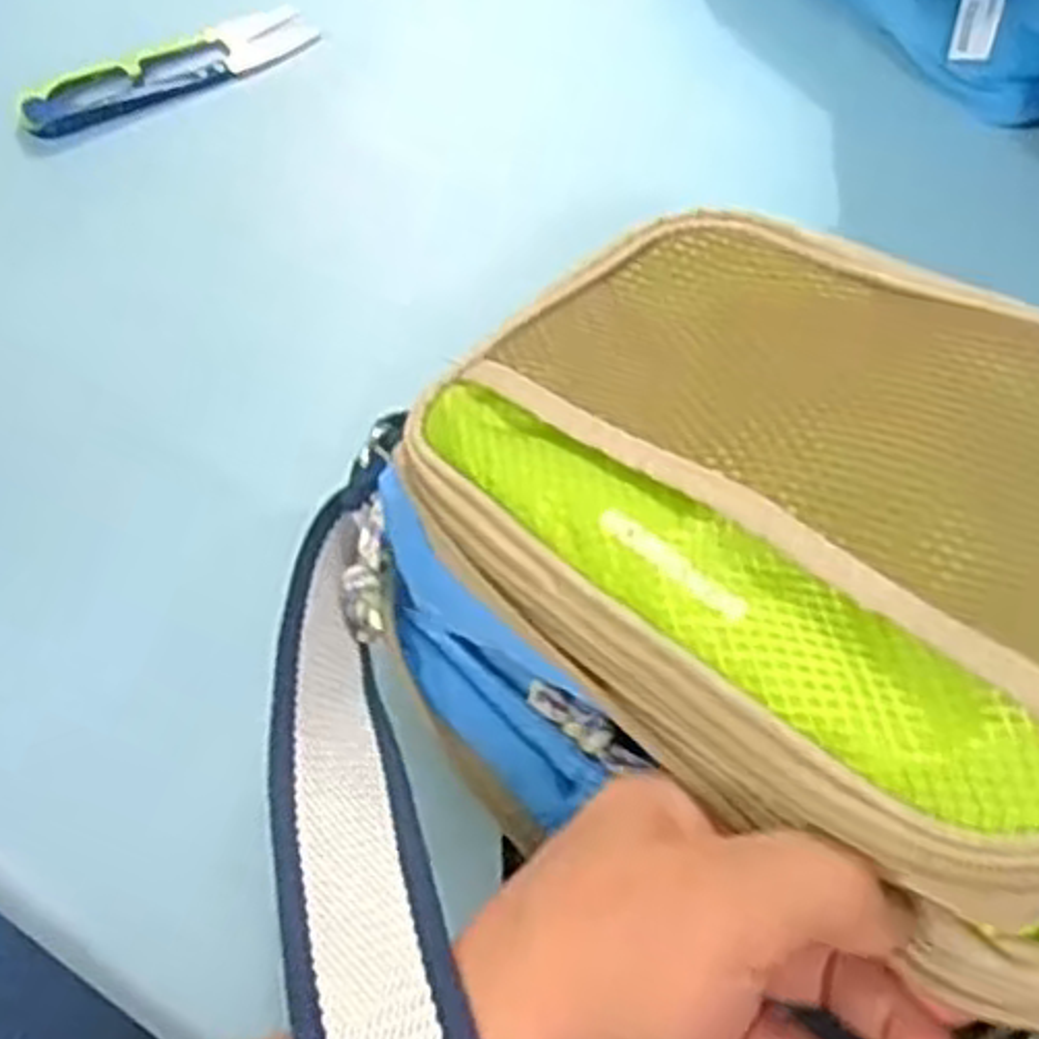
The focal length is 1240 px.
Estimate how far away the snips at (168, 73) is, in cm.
48.1
